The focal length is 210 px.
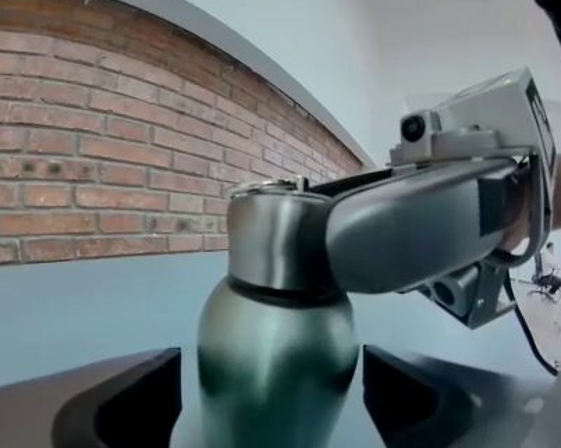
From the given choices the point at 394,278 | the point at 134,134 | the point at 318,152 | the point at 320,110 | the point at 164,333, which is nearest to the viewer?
the point at 394,278

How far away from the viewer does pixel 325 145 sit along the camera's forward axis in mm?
1201

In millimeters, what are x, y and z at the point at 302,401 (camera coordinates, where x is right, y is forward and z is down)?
(10, 69, 73)

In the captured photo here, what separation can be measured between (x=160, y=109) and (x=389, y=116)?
1.720m

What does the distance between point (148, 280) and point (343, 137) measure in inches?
48.01

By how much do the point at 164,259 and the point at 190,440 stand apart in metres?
0.477

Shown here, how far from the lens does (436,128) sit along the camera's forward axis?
0.111 m

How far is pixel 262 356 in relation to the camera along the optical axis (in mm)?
71

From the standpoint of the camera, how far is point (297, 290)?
6.3cm

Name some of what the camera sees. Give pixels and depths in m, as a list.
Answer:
- green metal bottle (276, 362): 0.069 m

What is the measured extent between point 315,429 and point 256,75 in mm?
964

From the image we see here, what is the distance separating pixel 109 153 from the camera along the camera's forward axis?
41.3 centimetres

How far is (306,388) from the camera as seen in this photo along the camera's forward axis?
6.9 centimetres

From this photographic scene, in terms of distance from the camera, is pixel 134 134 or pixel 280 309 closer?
pixel 280 309

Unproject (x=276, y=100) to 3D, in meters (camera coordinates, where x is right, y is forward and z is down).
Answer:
(-0.016, 0.847, -0.526)

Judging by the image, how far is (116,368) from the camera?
0.199 ft

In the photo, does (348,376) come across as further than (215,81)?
No

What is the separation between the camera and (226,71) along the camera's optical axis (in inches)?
25.30
